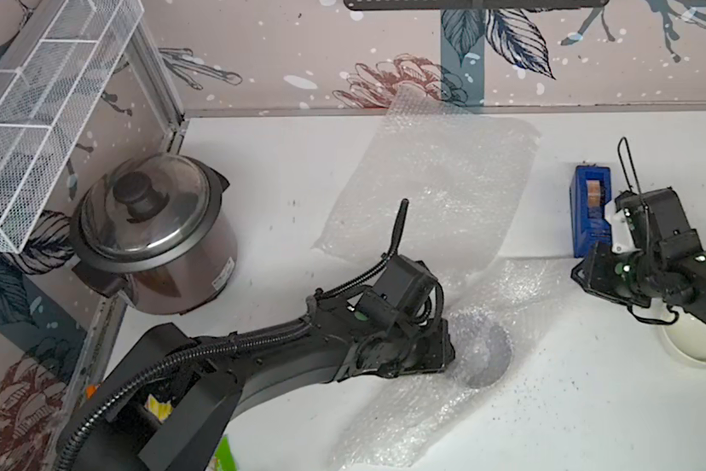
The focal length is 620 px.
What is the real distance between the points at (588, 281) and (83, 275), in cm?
68.4
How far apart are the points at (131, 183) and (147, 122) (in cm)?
42.3
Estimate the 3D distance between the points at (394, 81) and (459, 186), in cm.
26.7
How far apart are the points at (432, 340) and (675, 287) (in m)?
0.313
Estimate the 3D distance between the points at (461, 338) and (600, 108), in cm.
62.3
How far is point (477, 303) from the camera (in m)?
0.884
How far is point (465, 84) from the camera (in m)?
1.246
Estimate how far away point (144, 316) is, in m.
0.943
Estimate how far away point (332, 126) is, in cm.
124.5
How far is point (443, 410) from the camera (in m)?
0.804
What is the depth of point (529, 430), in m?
0.849
